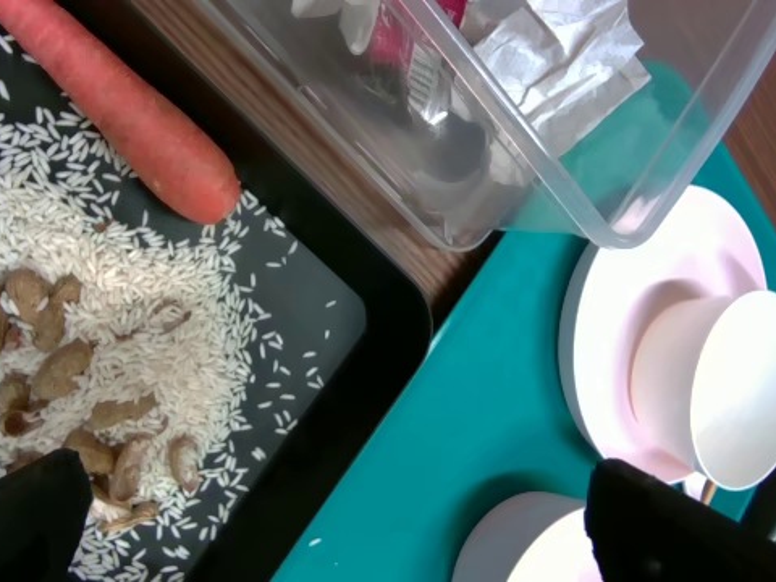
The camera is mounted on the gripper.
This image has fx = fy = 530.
**Question:** Measured only along the gripper's pointing direction, how far away from the fingertips is the teal tray at [476, 443] (cm)? Roughly is fine.
**Answer:** About 15cm.

**Question:** Tell me if the teal tray at [476, 443] is further right than the fingers. Yes or no?
**Answer:** Yes.

